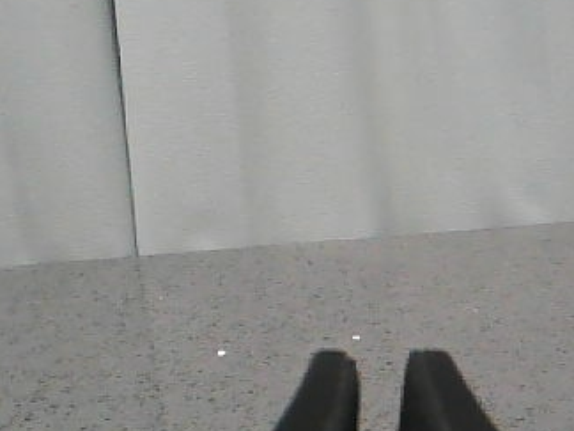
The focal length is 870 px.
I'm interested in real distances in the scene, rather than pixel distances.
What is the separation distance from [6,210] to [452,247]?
0.32 m

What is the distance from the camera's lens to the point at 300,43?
0.61 metres

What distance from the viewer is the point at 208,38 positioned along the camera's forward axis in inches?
24.04

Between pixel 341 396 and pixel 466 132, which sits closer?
pixel 341 396

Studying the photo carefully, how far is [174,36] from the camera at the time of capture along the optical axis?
2.006ft

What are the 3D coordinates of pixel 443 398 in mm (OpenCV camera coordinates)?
(18, 20, 98)

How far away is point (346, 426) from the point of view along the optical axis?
0.09 meters

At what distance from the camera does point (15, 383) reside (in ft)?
1.54

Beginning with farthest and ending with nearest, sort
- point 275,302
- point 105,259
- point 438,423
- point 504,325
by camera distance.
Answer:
point 105,259 > point 275,302 > point 504,325 > point 438,423

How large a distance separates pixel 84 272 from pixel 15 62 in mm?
151

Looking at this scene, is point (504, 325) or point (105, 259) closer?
point (504, 325)

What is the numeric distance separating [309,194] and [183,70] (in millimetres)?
126

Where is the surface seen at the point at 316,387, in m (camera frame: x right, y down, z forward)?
(0.003, 0.019, 0.101)

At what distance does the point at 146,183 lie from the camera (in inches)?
25.41

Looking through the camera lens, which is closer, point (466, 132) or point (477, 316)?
point (477, 316)

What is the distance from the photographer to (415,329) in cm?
47.9

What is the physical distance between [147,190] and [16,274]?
107 millimetres

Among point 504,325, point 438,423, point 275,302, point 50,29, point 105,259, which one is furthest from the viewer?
point 105,259

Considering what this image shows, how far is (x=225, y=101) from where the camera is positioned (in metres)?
0.62

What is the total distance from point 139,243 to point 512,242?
27.2 centimetres

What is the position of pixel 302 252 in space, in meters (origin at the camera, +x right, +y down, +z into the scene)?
(0.011, 0.027, 0.631)

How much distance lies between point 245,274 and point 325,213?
86 mm

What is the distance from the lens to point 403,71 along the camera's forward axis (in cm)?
62.0
